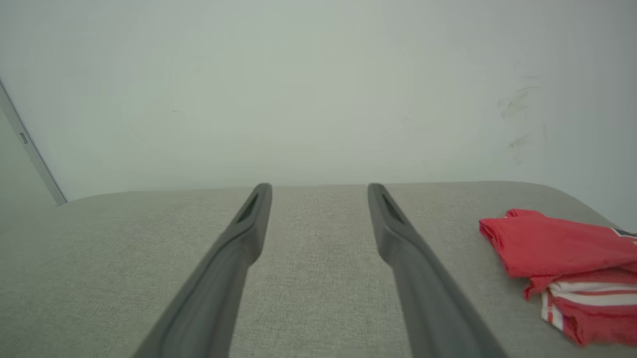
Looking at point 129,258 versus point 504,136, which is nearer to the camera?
point 129,258

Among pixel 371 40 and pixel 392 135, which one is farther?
pixel 392 135

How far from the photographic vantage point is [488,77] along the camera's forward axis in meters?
0.510

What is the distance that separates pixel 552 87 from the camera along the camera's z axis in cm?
49.3

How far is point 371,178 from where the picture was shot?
647 millimetres

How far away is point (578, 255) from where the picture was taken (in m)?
0.211

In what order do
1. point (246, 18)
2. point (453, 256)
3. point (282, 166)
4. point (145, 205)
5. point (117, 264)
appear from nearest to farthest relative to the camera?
point (453, 256) → point (117, 264) → point (145, 205) → point (246, 18) → point (282, 166)

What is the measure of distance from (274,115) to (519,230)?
21.10 inches

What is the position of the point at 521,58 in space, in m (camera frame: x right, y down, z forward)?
(0.421, -0.241, 0.485)

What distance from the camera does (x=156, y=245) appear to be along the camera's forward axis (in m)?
0.351

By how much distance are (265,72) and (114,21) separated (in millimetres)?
421

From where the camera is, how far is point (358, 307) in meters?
0.233

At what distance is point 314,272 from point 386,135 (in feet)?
1.378

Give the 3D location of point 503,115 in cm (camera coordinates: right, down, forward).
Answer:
(41.7, -13.5, 53.4)

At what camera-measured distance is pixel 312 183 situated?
68.4 centimetres

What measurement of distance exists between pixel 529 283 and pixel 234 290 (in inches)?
11.81

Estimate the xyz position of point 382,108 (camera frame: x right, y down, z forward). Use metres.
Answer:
(0.154, -0.159, 0.573)

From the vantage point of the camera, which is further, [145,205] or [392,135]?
[392,135]

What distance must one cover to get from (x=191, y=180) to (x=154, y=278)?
0.509 meters

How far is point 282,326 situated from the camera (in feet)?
0.732

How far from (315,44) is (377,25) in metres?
0.138

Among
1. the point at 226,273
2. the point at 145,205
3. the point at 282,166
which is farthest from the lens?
the point at 282,166

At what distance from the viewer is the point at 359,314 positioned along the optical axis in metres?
0.226
